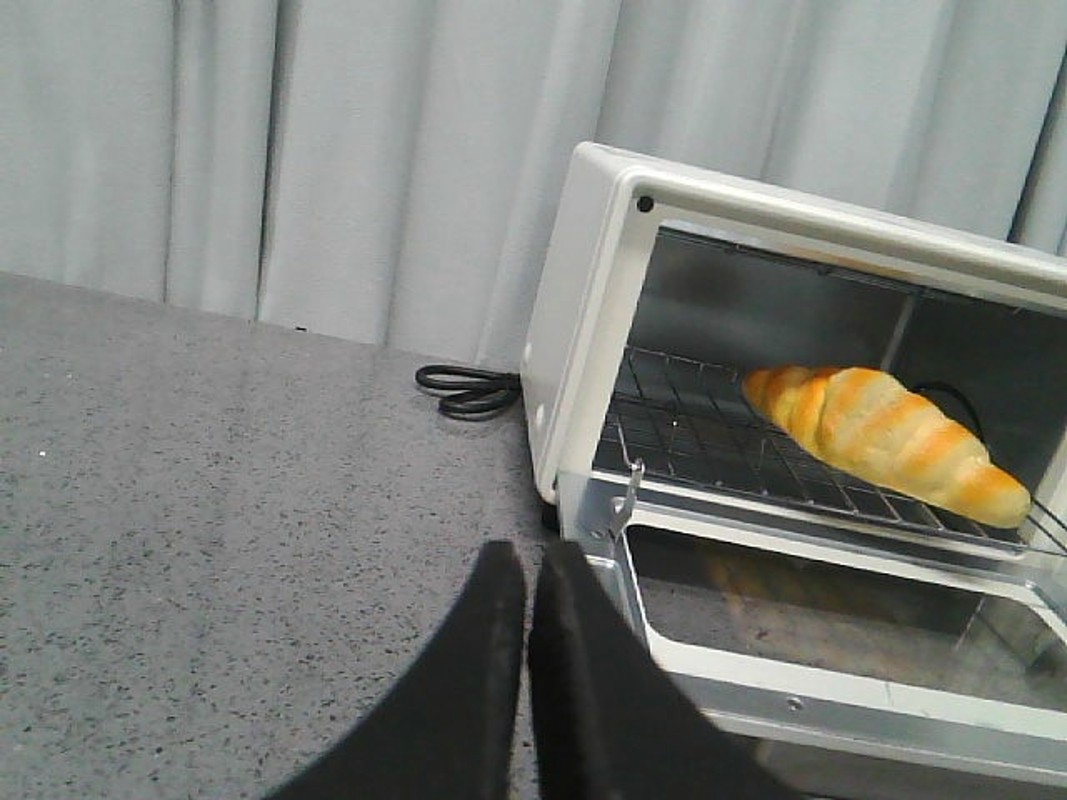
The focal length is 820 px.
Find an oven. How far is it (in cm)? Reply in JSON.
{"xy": [584, 315], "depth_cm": 40.3}
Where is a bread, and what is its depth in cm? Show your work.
Pixel: (886, 439)
Endpoints: (866, 483), (911, 392)
Size in pixels = sqrt((911 - 866)**2 + (483 - 392)**2) = 102 px
Real size ~ 5.5 cm
Distance = focal length * real size / size in pixels = 820 * 5.5 / 102 = 44.2 cm
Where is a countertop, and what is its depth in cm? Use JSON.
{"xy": [219, 502], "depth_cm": 41.2}
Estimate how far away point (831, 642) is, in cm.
41.7
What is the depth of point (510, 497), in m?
0.487
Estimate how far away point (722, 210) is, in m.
0.387
